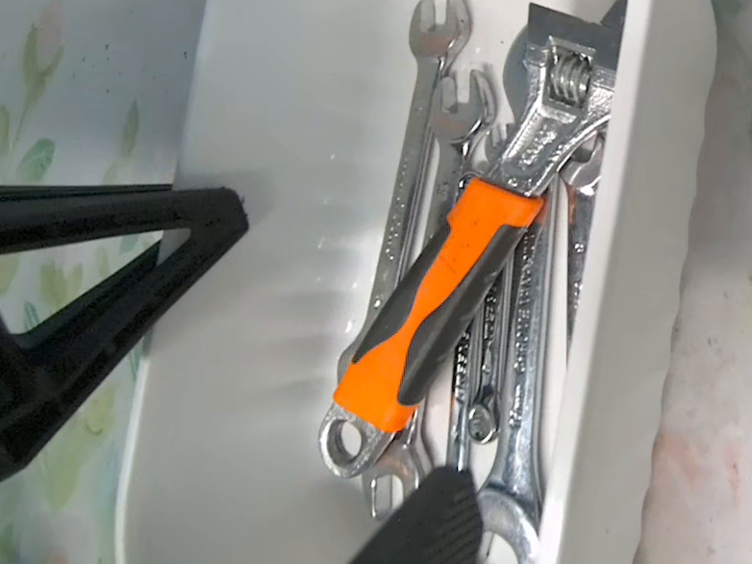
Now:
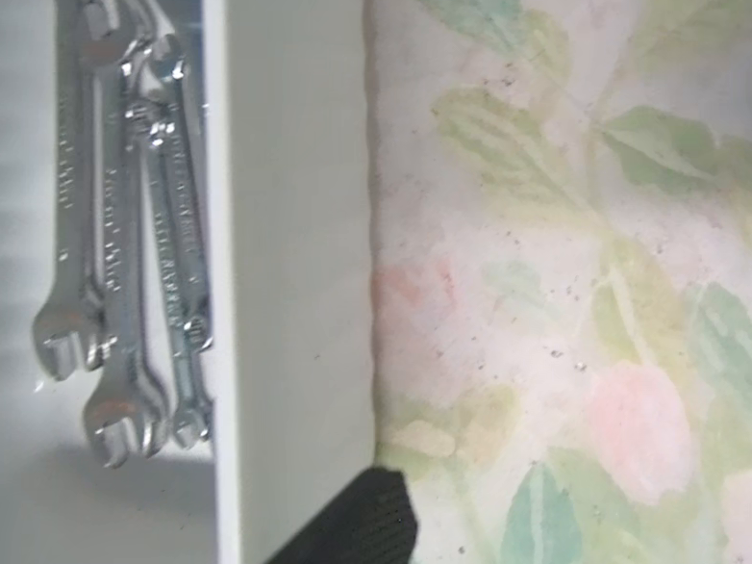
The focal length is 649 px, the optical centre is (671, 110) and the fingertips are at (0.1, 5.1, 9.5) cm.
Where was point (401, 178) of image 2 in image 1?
[702, 340]
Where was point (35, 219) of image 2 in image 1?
[361, 260]
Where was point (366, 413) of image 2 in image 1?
out of view
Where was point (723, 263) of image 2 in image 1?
out of view
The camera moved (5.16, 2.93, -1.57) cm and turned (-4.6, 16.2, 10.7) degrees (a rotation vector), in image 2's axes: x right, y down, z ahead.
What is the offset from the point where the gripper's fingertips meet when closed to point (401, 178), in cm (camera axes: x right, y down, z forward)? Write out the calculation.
Match in image 1: (702, 340)
Lens distortion: small
With the camera's turn undone = (702, 340) rotated by (4.6, -16.2, -10.7) degrees = (556, 294)
Disparity in x = 556 − 401 = 155 px
Pixels from centre = 556 − 671 = -115 px
Depth = (focal length × move right − pixels from centre × move ahead) ÷ disparity = (649 × 5.16 − (-115) × (-1.57)) ÷ 155 = (3348.84 − 180.55) ÷ 155 = 3168.29 ÷ 155 = 20.4 cm
Right of the camera = (x − centre x) × depth ÷ focal length = (401 − 671) × 20.4 ÷ 649 = -8.5 cm
Down from the camera = (y − centre y) × depth ÷ focal length = (178 − 110) × 20.4 ÷ 649 = 2.1 cm
From the fingertips = (right, down, depth) − fingertips = (-8.5, 2.1, 20.4) − (0.1, 5.1, 9.5) = (-8.6, -3.0, 10.9) cm
Between the fingers? no
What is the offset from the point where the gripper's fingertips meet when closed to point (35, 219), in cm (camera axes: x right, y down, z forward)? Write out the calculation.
Match in image 1: (361, 260)
Lens distortion: small
With the camera's turn undone = (361, 260) rotated by (4.6, -16.2, -10.7) degrees = (142, 313)
Disparity in x = 142 − 35 = 107 px
Pixels from centre = 142 − 671 = -529 px
Depth = (focal length × move right − pixels from centre × move ahead) ÷ disparity = (649 × 5.16 − (-529) × (-1.57)) ÷ 107 = (3348.84 − 830.53) ÷ 107 = 2518.31 ÷ 107 = 23.5 cm
Right of the camera ≈ -23.1 cm
Down from the camera ≈ 3.7 cm
From the fingertips = (right, down, depth) − fingertips = (-23.1, 3.7, 23.5) − (0.1, 5.1, 9.5) = (-23.2, -1.4, 14.0) cm
Between the fingers? no
